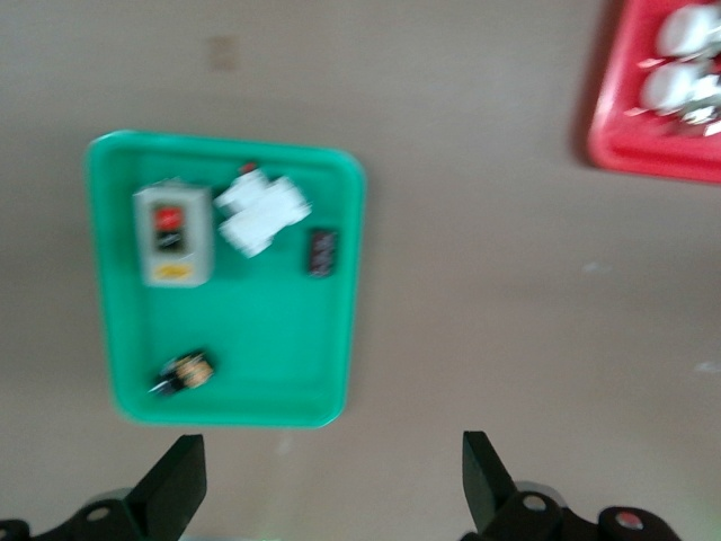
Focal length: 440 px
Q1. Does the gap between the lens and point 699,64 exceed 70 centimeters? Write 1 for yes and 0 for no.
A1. 0

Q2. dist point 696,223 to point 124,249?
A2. approximately 64.9 centimeters

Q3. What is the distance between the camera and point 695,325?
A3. approximately 56.3 centimeters

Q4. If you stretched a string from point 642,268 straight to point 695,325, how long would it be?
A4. approximately 12.2 centimeters

